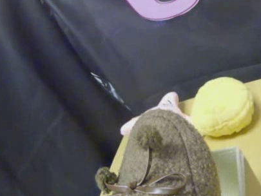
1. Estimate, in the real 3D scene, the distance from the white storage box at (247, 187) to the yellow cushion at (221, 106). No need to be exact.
27 cm
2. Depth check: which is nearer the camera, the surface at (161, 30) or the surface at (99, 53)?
the surface at (161, 30)
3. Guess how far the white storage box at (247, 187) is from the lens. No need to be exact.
18 cm
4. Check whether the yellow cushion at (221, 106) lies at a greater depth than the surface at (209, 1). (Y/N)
N
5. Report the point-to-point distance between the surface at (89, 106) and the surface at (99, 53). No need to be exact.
27 cm
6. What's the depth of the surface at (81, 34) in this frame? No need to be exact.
90 cm
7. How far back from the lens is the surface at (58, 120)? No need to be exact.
74 cm
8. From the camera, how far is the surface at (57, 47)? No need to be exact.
86 cm
